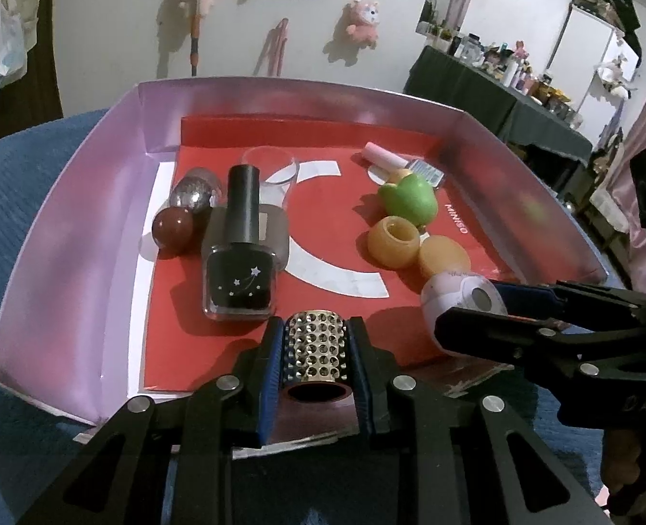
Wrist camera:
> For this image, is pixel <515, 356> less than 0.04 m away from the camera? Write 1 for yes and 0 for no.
0
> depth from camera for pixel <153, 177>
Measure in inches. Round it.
approximately 8 in
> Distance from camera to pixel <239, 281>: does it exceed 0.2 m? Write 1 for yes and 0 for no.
0
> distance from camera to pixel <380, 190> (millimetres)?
approximately 210 mm
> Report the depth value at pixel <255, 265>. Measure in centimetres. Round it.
approximately 13 cm
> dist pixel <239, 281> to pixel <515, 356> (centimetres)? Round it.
approximately 12 cm
